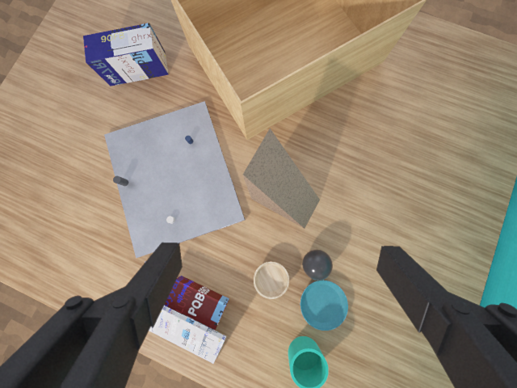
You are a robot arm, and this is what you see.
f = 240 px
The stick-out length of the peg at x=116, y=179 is 2.2 cm.
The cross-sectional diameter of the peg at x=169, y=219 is 1.1 cm.
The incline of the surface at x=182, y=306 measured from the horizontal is 0°.
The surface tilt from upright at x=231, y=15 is 0°.
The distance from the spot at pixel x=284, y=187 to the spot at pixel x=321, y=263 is 12.3 cm.
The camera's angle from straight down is 9°.
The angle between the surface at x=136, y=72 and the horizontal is 90°.
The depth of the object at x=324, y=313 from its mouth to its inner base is 0.9 cm.
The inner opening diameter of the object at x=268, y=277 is 4.7 cm.
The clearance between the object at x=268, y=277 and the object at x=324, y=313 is 2.5 cm.
